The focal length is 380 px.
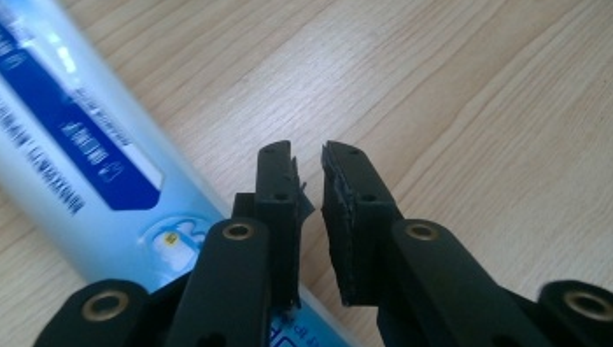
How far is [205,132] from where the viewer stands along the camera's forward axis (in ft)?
0.419

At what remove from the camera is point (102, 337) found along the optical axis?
0.051 m

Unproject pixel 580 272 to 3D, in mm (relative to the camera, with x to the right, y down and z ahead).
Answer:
(92, 34, 133)

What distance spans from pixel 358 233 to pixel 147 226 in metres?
0.056

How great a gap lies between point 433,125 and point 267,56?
0.217 feet

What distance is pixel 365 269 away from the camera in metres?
0.083

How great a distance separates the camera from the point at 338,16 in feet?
0.499

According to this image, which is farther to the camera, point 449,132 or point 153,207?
point 449,132

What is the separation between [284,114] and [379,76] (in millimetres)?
40

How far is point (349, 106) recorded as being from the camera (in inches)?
5.48

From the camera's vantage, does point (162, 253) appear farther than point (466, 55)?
No

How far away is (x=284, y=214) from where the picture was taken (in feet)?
0.265

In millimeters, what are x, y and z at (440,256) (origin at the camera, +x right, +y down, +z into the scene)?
(24, 15, 70)

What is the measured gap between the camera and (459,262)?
0.069 m

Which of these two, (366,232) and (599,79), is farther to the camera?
(599,79)

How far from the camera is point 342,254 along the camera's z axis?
8.7cm

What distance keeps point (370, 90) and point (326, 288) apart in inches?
2.88
